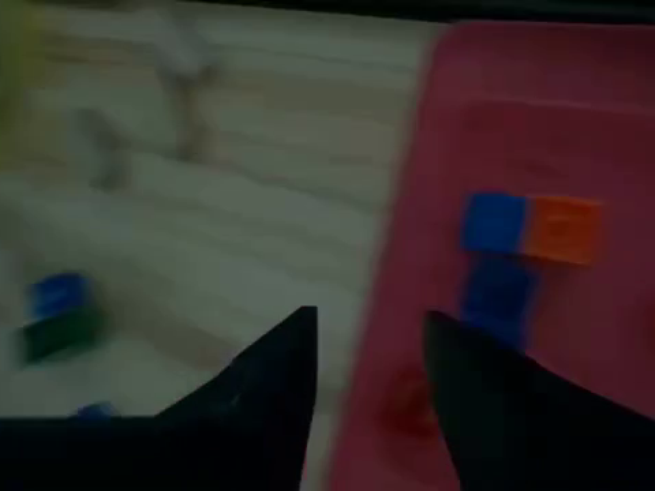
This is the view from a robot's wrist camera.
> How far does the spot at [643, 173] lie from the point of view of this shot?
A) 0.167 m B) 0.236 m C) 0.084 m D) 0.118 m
B) 0.236 m
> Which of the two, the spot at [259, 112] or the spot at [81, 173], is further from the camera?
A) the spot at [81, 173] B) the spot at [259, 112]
A) the spot at [81, 173]
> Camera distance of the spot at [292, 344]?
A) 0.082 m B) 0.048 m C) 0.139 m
A) 0.082 m
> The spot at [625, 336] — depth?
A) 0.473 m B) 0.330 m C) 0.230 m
C) 0.230 m
